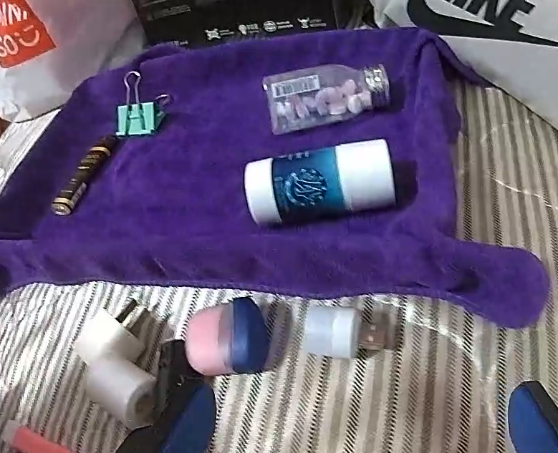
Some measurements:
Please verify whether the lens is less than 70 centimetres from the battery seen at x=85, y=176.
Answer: yep
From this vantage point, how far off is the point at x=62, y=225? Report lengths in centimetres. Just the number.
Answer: 31.1
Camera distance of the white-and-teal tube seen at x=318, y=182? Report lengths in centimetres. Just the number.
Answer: 21.6
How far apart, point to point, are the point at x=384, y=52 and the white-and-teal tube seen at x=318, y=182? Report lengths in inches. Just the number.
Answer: 5.9
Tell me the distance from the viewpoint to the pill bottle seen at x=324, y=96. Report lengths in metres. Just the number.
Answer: 0.275
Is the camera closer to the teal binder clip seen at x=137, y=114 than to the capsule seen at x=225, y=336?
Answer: nope
